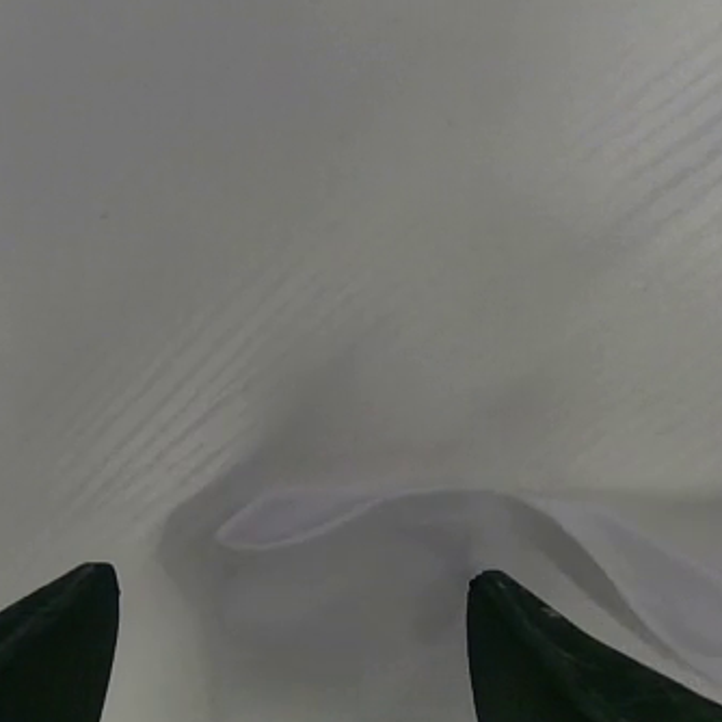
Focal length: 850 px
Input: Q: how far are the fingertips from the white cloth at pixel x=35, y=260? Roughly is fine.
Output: 7 cm
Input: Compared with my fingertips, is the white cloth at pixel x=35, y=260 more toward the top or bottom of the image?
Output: top
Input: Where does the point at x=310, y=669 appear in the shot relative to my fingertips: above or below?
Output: below
